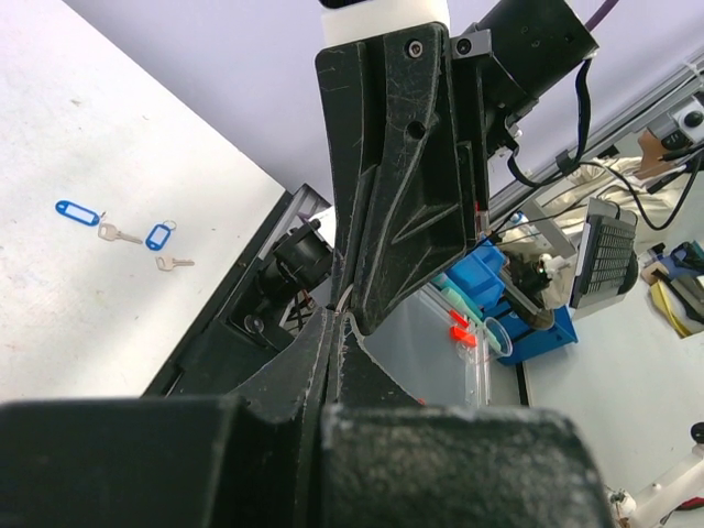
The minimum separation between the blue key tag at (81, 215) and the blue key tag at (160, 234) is 2 inches.
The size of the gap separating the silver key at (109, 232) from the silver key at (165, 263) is 1 inch.
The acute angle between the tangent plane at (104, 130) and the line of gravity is 90°.
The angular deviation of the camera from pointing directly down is 56°.
